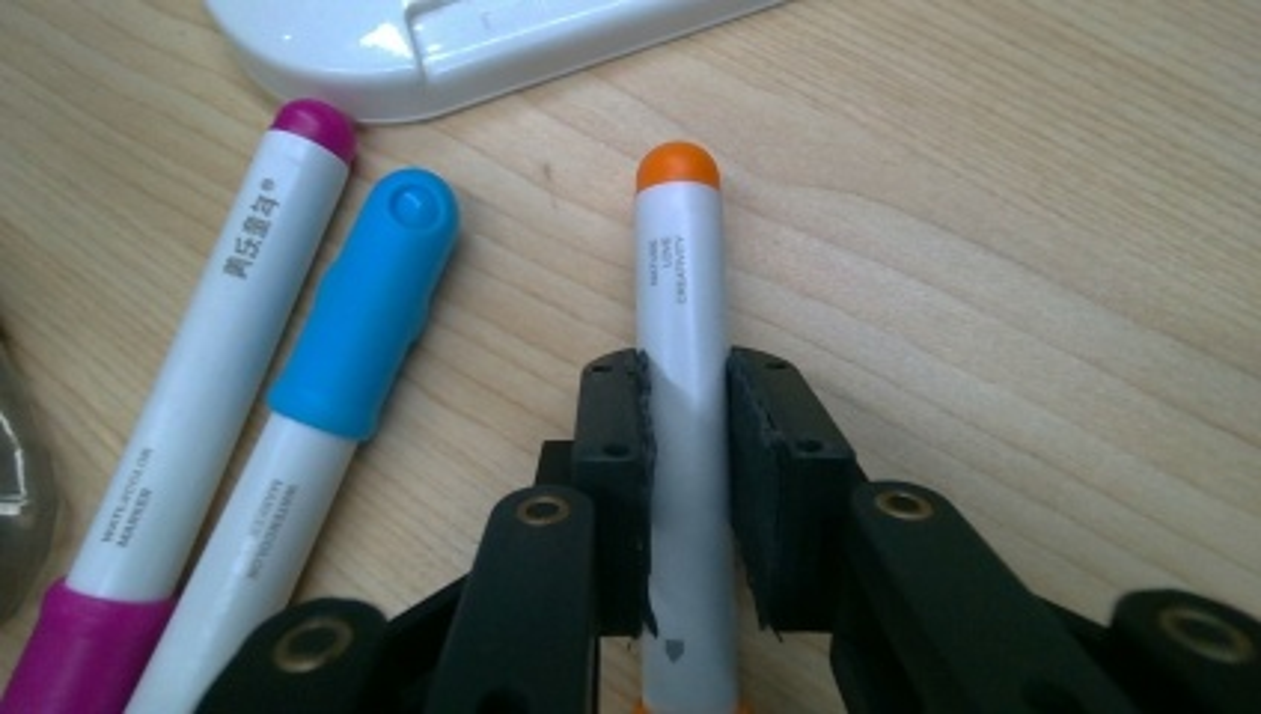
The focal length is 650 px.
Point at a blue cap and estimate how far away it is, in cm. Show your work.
Location: (370, 313)
Opposite edges: (315, 426), (433, 176)
Span in pixels = sqrt((433 - 315)**2 + (426 - 176)**2) = 276 px
Actual span ~ 4.7 cm
Depth = focal length * actual span / span in pixels = 650 * 4.7 / 276 = 11.1 cm
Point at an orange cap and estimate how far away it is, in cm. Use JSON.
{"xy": [676, 162], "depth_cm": 9.3}
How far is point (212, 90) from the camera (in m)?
0.14
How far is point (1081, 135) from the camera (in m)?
0.12
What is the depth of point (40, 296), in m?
0.13
